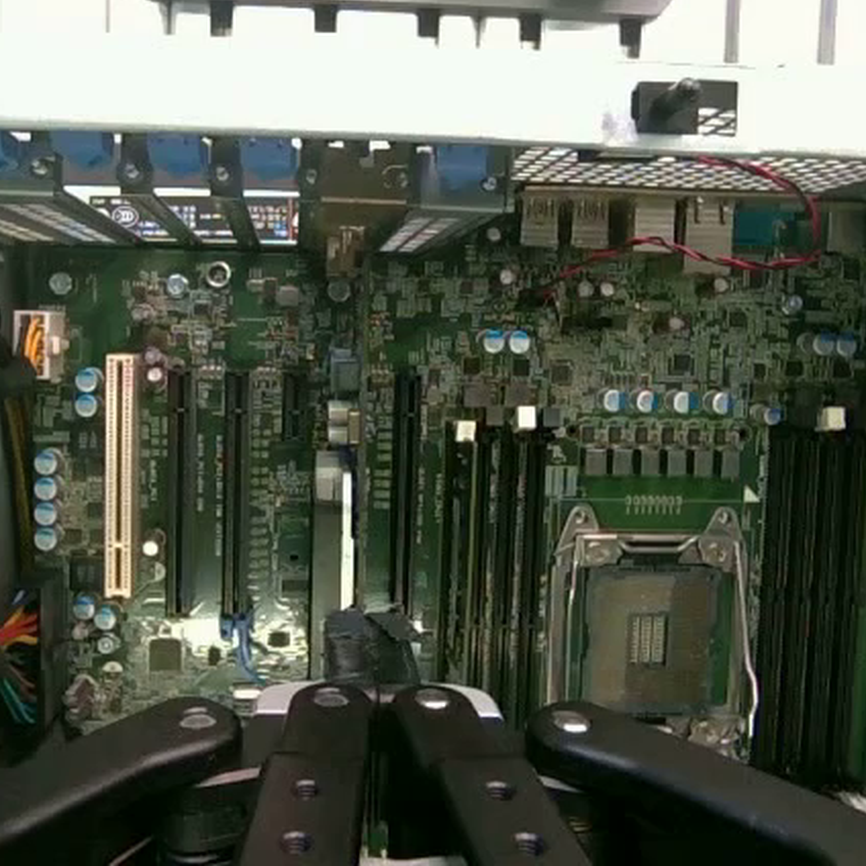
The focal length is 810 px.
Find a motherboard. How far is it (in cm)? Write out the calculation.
Location: (497, 438)
Endpoints: (36, 460), (769, 488)
Span in the image = √((769 - 36)² + (488 - 460)²) = 734 px
Real span ≈ 27.3 cm
Distance = focal length × real span / span in the image = 810 × 27.3 / 734 = 30.1 cm
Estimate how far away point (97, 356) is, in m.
0.291
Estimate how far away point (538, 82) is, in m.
0.143
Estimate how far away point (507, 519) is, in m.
0.299
